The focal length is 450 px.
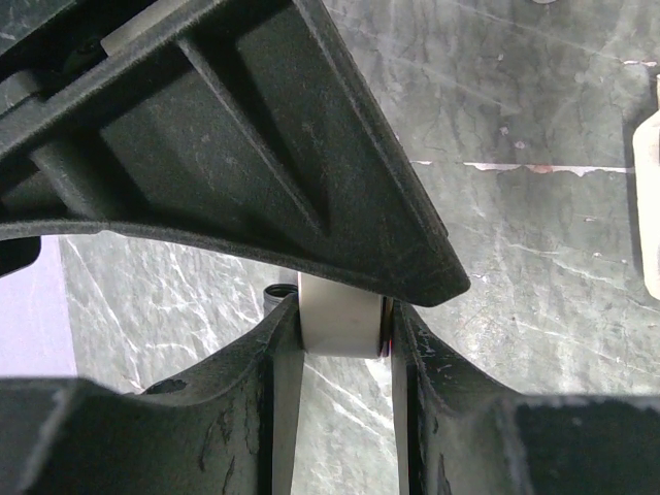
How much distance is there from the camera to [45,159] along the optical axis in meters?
0.092

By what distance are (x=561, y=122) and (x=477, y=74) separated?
0.133 feet

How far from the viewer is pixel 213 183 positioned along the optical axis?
9.9cm

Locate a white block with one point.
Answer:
(334, 325)

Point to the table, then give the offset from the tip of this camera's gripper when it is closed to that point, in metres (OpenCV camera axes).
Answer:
(551, 341), offset (0.086, 0.021, 0.029)

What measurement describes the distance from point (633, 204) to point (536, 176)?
3.6 cm

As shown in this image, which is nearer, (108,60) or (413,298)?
(108,60)

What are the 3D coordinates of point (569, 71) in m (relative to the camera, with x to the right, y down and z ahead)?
(0.089, -0.066, 0.158)

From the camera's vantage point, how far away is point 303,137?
94 millimetres

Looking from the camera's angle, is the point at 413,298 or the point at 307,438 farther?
the point at 307,438

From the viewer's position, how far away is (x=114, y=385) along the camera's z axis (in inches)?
19.34

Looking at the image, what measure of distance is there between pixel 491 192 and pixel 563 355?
2.92 inches

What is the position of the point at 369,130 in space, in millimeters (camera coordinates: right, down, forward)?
(8, -24, 91)

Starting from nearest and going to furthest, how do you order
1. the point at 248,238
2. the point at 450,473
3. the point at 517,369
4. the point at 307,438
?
the point at 450,473
the point at 248,238
the point at 517,369
the point at 307,438

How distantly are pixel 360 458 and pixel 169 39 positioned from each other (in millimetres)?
250

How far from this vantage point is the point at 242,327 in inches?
12.65

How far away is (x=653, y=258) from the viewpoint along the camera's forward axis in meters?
0.145

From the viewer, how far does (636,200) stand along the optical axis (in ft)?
0.490

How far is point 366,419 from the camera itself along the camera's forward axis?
25.5 centimetres
